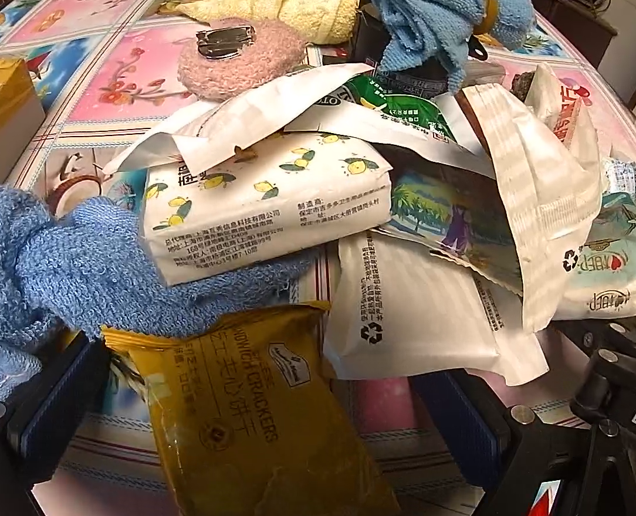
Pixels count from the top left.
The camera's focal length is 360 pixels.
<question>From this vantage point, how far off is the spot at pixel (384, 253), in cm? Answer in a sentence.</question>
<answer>Seen from the camera, the spot at pixel (384, 253) lies at a depth of 11.3 cm.</answer>
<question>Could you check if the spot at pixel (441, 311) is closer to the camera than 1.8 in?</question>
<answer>No.</answer>
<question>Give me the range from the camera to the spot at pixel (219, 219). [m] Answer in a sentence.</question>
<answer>From where the picture was taken, the spot at pixel (219, 219) is about 0.091 m away.</answer>
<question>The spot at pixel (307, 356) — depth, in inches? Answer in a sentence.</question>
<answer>Looking through the camera, the spot at pixel (307, 356) is about 3.6 in away.</answer>
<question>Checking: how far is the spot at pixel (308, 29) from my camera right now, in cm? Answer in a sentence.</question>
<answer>The depth of the spot at pixel (308, 29) is 20.1 cm.</answer>
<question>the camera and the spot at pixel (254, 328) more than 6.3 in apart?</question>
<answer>No.</answer>
